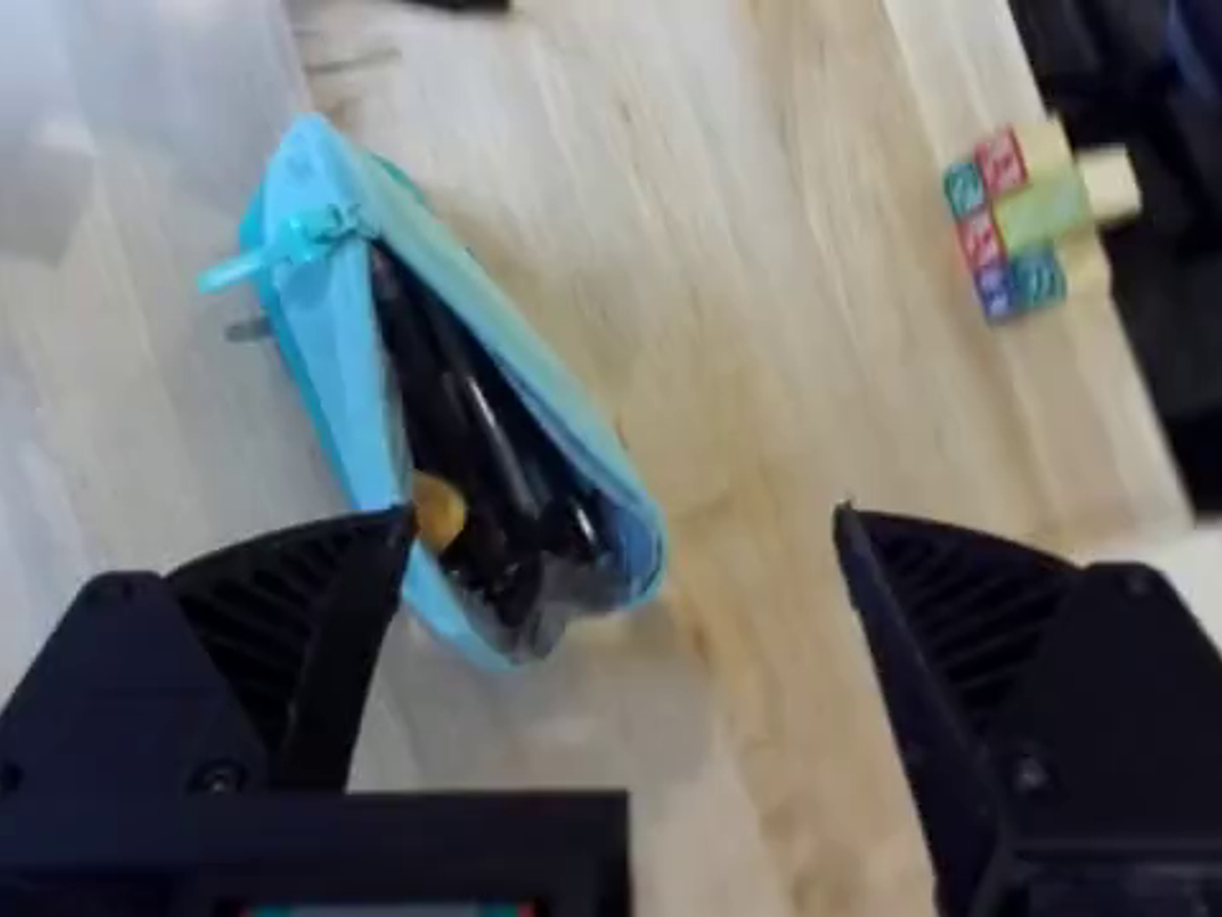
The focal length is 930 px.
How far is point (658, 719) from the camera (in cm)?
42.7
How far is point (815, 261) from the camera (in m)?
0.486
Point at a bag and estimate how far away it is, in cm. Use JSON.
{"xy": [439, 390], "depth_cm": 36.9}
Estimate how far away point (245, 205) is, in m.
0.403
